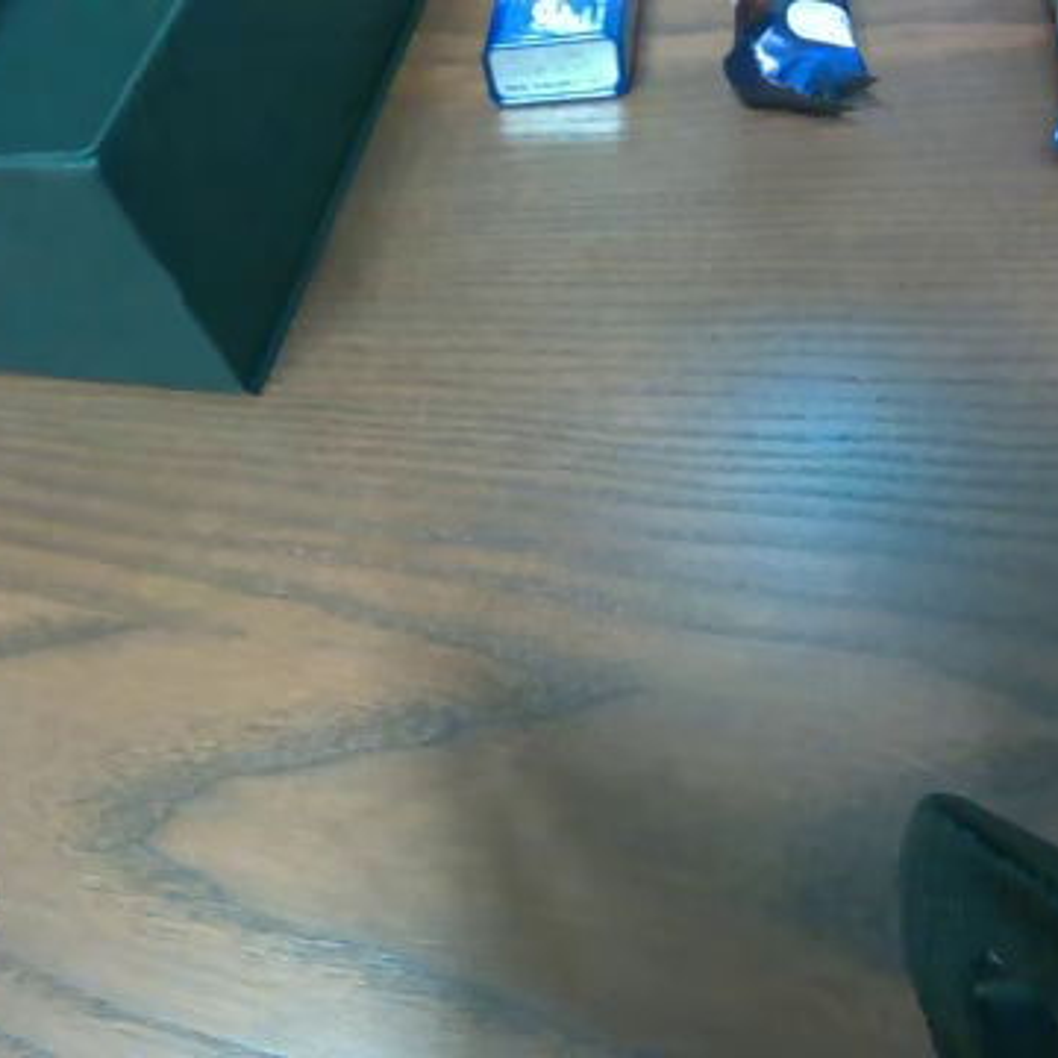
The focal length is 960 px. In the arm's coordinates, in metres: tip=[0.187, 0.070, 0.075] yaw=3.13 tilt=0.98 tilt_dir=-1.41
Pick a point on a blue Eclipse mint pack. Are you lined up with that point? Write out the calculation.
Blue Eclipse mint pack: at (792, 69)
Spot straight below the gripper: (545, 968)
Gap right in the image ≈ 0.077 m
Gap up in the image ≈ 0.200 m
Image right, in the arm's axes = (cos(yaw), sin(yaw)) = (cos(3.13), sin(3.13)) = (-1.000, 0.012)
Image up, in the arm's axes = (-sin(yaw), cos(yaw)) = (-0.012, -1.000)
Move = gap right * image right + gap up * image up = 0.077 * (-1.000, 0.012) + 0.200 * (-0.012, -1.000) = (-0.079, -0.199) m
Target = tip + move = (0.187, 0.070) + (-0.079, -0.199) = (0.108, -0.129) m
Length of the move = sqrt((-0.079)^2 + (-0.199)^2) = 0.214 m
Lined up (within 0.02 m)? 0.214 >= 0.02, so no
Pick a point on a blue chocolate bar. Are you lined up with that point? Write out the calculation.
Blue chocolate bar: at (556, 57)
Spot straight below the gripper: (545, 968)
Gap right in the image ≈ 0.019 m
Gap up in the image ≈ 0.228 m
Image right, in the arm's axes = (cos(yaw), sin(yaw)) = (cos(3.13), sin(3.13)) = (-1.000, 0.012)
Image up, in the arm's axes = (-sin(yaw), cos(yaw)) = (-0.012, -1.000)
Move = gap right * image right + gap up * image up = 0.019 * (-1.000, 0.012) + 0.228 * (-0.012, -1.000) = (-0.022, -0.228) m
Target = tip + move = (0.187, 0.070) + (-0.022, -0.228) = (0.165, -0.158) m
Length of the move = sqrt((-0.022)^2 + (-0.228)^2) = 0.229 m
Lined up (within 0.02 m)? 0.229 >= 0.02, so no
